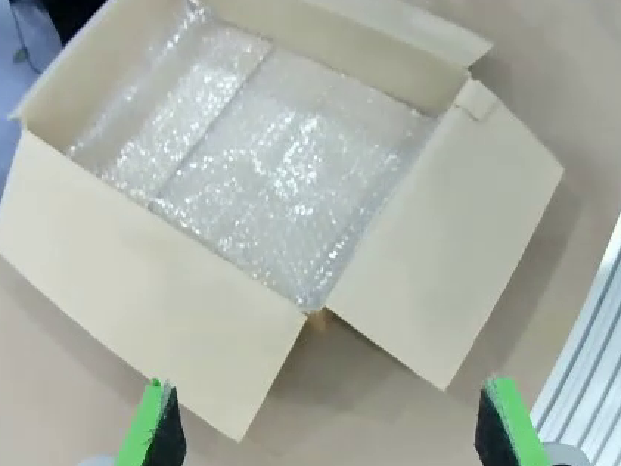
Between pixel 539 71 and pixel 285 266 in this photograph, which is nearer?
pixel 285 266

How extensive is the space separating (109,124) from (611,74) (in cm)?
58.9

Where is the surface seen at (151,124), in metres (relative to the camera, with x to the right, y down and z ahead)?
(-0.175, -0.120, 0.563)

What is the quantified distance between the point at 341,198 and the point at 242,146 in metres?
0.118

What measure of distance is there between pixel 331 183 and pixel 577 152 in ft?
0.884

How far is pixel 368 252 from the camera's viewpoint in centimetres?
39.9

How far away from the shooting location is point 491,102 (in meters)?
0.443

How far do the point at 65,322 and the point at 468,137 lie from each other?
1.402 ft

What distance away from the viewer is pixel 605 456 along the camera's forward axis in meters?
0.544

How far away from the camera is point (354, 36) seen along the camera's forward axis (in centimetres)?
50.3

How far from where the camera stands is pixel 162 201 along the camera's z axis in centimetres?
53.1

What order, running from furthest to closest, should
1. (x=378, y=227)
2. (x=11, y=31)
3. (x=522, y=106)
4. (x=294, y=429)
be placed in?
(x=11, y=31)
(x=522, y=106)
(x=294, y=429)
(x=378, y=227)

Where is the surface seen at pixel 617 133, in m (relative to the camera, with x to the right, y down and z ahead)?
(0.345, -0.114, 0.527)

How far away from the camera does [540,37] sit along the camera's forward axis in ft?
1.886

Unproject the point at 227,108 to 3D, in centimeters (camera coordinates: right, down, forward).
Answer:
(-8.9, -13.5, 56.2)

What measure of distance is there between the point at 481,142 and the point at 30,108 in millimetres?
436

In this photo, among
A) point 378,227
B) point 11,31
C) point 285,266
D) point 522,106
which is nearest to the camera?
point 378,227

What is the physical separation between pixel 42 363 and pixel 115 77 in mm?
322

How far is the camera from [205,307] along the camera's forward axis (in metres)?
0.415

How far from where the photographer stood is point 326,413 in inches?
18.03

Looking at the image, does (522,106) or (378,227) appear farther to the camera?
(522,106)

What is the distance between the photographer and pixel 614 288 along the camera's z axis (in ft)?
2.023

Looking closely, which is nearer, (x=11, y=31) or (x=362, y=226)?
(x=362, y=226)
